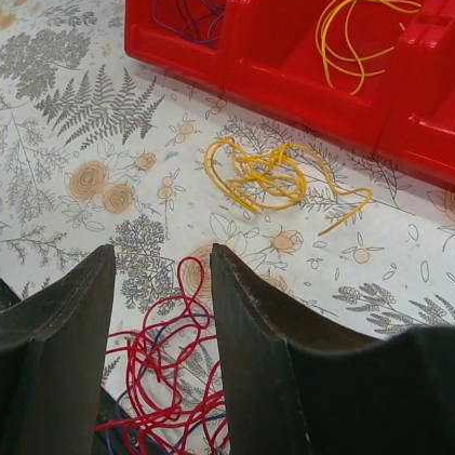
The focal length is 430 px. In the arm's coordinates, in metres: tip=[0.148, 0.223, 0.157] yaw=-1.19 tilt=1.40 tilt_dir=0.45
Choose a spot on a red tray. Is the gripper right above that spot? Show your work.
Red tray: at (436, 66)
Spot straight below the gripper: (254, 336)
Error right in the picture ≈ 0.127 m
Error up in the picture ≈ 0.120 m
Picture right, in the arm's axes = (cos(yaw), sin(yaw)) = (cos(-1.19), sin(-1.19)) = (0.372, -0.928)
Picture up, in the arm's axes = (-sin(yaw), cos(yaw)) = (0.928, 0.372)
Move = error right × picture right + error up × picture up = 0.127 × (0.372, -0.928) + 0.120 × (0.928, 0.372) = (0.159, -0.073) m
New position = tip + move = (0.148, 0.223) + (0.159, -0.073) = (0.307, 0.150) m
Length of the move = √(0.159² + (-0.073)²) = 0.175 m
Lined up (within 0.02 m)? 0.175 ≥ 0.02, so no
